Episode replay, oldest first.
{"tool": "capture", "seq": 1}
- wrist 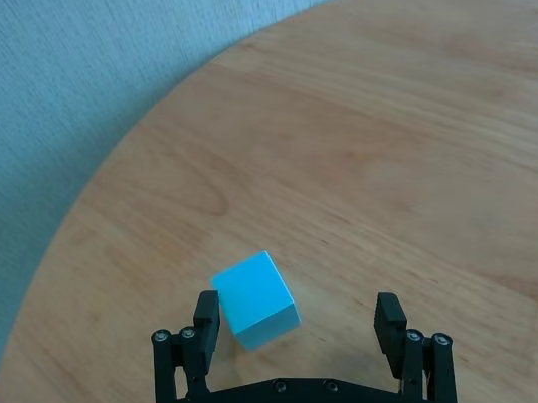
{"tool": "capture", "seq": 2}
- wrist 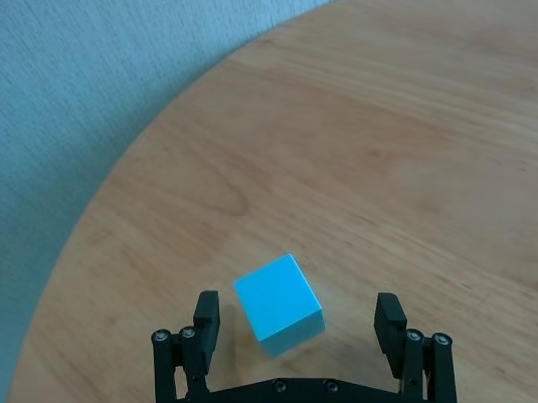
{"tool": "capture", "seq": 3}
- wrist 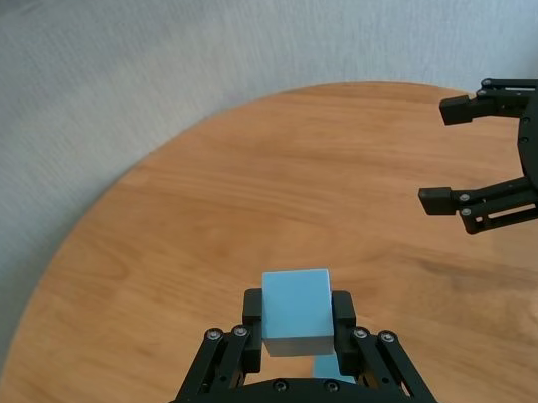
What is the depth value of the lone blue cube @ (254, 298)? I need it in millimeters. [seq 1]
175mm
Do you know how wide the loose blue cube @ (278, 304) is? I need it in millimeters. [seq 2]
30mm
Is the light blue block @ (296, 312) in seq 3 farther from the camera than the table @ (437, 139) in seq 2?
No
